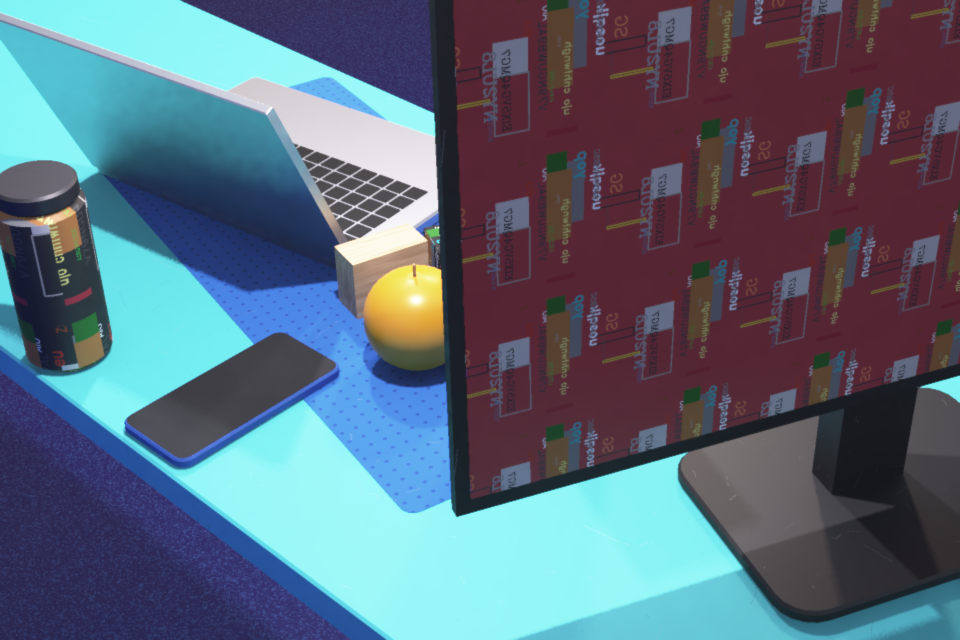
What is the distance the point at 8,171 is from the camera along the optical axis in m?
1.110

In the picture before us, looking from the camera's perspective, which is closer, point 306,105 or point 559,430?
point 559,430

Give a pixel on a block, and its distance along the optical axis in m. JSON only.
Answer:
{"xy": [375, 262], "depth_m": 1.193}

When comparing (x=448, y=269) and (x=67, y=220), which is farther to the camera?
(x=67, y=220)

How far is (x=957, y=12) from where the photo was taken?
0.824 m

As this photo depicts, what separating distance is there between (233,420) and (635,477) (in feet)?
0.943

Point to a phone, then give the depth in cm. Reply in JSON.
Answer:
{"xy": [230, 399], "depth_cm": 111.8}

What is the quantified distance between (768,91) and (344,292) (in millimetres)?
497

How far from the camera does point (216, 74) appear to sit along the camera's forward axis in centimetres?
158.3

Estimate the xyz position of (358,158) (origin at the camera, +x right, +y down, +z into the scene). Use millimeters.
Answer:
(-110, -147, 1403)

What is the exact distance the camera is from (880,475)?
1024mm

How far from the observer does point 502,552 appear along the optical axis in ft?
3.258

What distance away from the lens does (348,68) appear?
3.502 m

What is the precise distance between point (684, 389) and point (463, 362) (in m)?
0.148

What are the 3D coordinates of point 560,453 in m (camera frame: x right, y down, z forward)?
(0.046, 0.077, 0.889)

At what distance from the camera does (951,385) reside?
1127mm

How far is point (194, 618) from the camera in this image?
209.9cm

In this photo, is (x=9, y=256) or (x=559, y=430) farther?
(x=9, y=256)

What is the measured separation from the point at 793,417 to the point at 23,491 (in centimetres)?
164.6
